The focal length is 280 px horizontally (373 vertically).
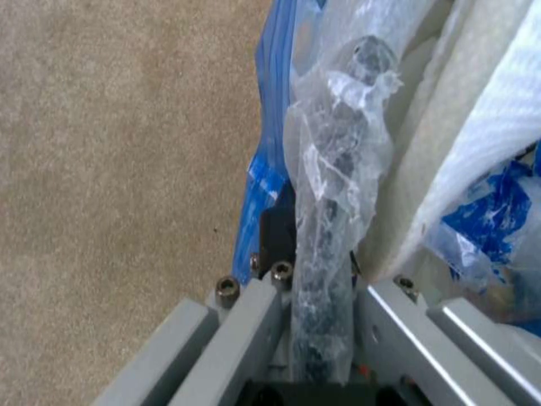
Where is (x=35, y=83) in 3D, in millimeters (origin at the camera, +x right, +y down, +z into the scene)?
(-325, -127, 378)

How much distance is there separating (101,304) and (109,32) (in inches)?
11.50

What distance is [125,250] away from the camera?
34.8 centimetres

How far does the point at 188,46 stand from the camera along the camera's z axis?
16.17 inches

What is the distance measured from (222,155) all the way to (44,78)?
0.861 feet

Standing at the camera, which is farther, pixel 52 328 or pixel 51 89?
pixel 51 89

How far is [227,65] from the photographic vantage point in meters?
0.41

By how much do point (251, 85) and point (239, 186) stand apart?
0.392ft

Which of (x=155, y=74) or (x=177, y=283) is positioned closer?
(x=177, y=283)

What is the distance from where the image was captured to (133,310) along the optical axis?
1.103ft

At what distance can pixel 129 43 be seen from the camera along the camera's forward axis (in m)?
0.40

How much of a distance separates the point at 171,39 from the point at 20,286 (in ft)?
1.03

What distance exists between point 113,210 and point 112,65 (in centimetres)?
16.3

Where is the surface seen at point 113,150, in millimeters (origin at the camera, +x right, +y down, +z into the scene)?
(-211, -55, 370)

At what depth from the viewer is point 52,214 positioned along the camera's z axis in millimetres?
348

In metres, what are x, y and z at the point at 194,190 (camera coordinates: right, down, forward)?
(-0.102, -0.014, 0.371)

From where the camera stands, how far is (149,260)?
0.35 m

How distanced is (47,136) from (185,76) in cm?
19.4

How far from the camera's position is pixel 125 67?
39.5 centimetres

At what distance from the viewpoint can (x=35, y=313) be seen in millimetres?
325
